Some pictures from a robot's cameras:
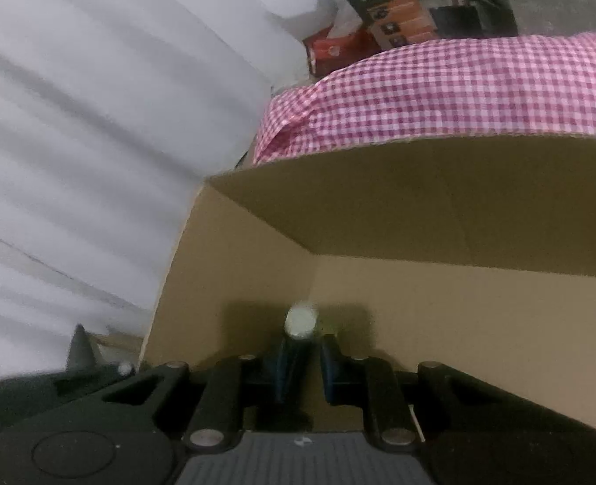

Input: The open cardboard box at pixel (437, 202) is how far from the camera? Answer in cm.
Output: Close to 12.9cm.
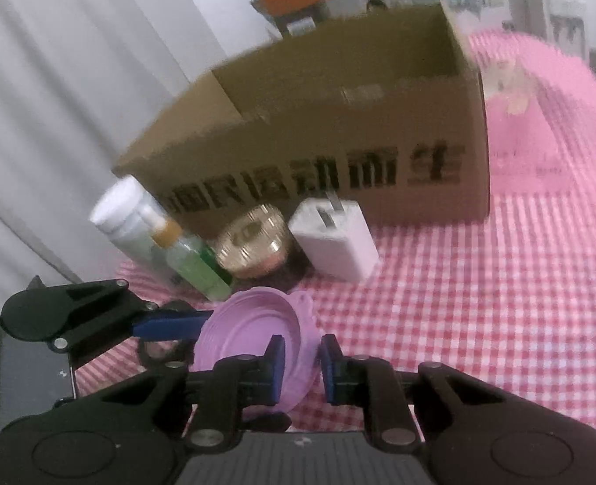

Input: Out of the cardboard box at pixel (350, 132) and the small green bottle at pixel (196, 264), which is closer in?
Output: The nearer one is the cardboard box.
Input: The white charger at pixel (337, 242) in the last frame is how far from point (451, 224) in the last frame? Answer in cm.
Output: About 8.8cm.
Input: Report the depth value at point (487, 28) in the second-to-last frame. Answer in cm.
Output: About 64.9cm.
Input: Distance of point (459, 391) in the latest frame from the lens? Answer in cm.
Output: 7.1cm, roughly.
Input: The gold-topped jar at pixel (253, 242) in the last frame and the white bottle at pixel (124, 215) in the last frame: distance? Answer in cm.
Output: Roughly 10.4cm in a straight line.
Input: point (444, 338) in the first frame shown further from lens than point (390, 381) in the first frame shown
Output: Yes
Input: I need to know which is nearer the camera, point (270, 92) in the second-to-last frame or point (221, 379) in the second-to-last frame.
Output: Looks like point (221, 379) in the second-to-last frame.
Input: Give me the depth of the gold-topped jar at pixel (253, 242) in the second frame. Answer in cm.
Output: Roughly 21.8cm.
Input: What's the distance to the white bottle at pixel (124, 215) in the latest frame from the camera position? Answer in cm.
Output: 22.5cm from the camera.
